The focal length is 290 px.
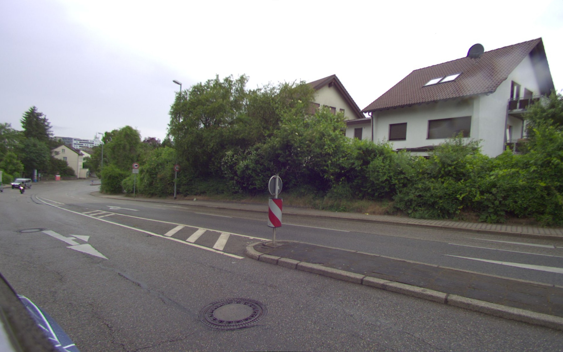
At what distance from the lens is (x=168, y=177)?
87.7 ft

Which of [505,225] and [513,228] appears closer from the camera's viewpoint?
[513,228]

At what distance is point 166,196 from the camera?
27696mm

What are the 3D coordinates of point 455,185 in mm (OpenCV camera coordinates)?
(7299, 433, 11957)

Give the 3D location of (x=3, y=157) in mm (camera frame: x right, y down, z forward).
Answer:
(-67229, -4300, 71816)

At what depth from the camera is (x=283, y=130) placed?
16.3 metres

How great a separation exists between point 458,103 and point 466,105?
575 mm

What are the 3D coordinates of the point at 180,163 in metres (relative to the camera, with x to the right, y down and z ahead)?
(-8.84, -1.02, 26.67)

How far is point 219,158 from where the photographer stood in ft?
70.5

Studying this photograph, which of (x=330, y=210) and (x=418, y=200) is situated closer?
(x=418, y=200)

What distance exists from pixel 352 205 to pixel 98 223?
37.3 ft

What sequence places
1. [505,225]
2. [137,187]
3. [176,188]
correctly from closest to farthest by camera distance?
[505,225]
[176,188]
[137,187]

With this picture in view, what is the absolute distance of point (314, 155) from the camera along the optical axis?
15939 mm

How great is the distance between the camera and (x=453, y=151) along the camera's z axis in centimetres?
1226

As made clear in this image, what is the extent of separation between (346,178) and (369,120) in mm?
12744

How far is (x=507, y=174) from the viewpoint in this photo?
11.1 m

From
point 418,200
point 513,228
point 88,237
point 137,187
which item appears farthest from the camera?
point 137,187

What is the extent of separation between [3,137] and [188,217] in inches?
3536

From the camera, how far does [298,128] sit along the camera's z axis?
17.7 m

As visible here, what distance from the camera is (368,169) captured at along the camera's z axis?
596 inches

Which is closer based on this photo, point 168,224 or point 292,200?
point 168,224

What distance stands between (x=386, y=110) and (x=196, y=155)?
1608cm

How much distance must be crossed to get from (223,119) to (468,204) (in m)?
15.9
